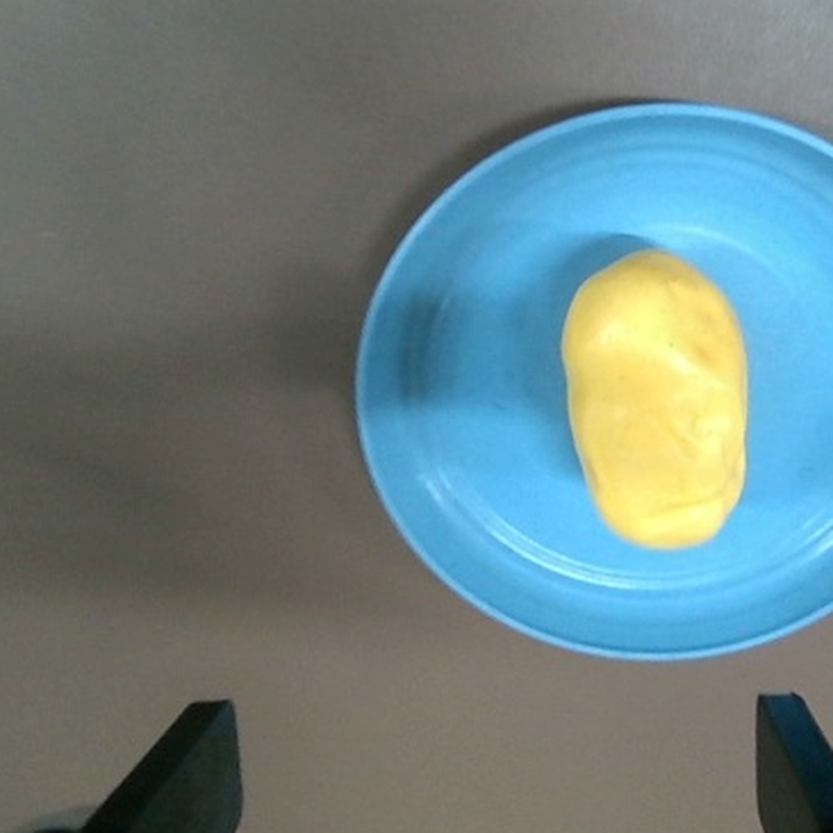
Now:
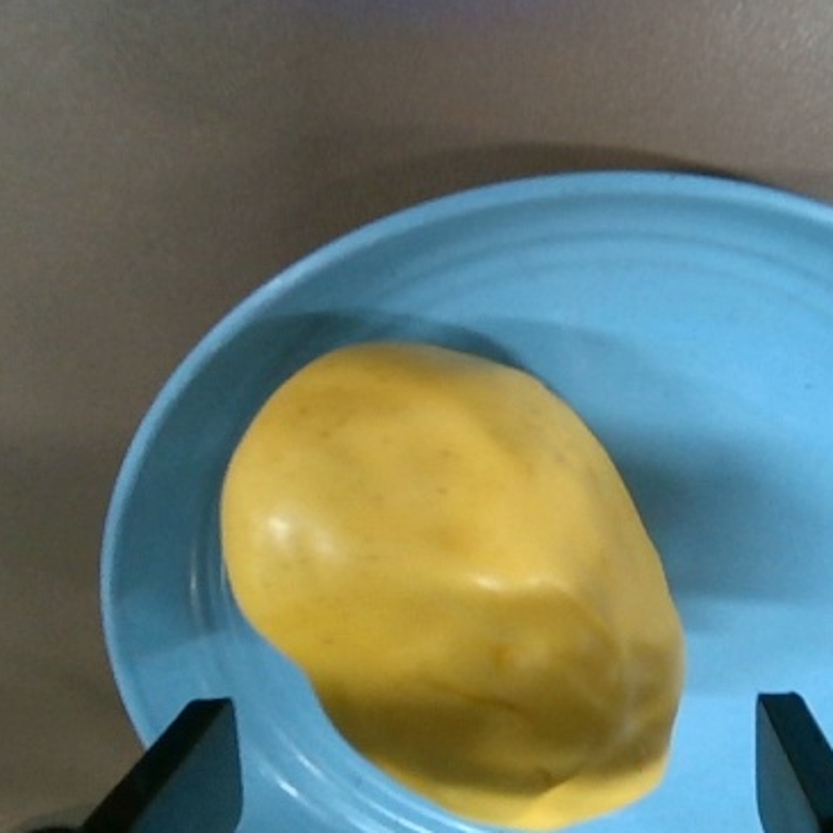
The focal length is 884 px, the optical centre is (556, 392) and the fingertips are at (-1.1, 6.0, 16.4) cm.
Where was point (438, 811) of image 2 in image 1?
[610, 535]
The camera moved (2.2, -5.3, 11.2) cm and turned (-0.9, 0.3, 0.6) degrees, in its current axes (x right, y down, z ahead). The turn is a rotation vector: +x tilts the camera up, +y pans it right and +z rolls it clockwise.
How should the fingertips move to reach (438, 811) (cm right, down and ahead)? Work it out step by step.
Same point in image 1: (610, 535)
Lens distortion: small
Corrected for the turn = (610, 535) rotated by (0.9, -0.3, -0.6) degrees = (607, 520)
Disparity in y = 520 − 811 = -291 px
Pixels from centre = 520 − 392 = 128 px
Depth = (focal length × move down − pixels from centre × move ahead) ÷ disparity = (884 × (-5.3) − 128 × 11.2) ÷ (-291) = (-4685.2 − 1433.6) ÷ (-291) = -6118.8 ÷ (-291) = 21.0 cm
Right of the camera = (x − centre x) × depth ÷ focal length = (438 − 556) × 21.0 ÷ 884 = -2.8 cm
Down from the camera = (y − centre y) × depth ÷ focal length = (811 − 392) × 21.0 ÷ 884 = 10.0 cm
Offset = (right, down, depth) − fingertips = (-2.8, 10.0, 21.0) − (-1.1, 6.0, 16.4) = (-1.7, 4.0, 4.6) cm
Between the fingers? no
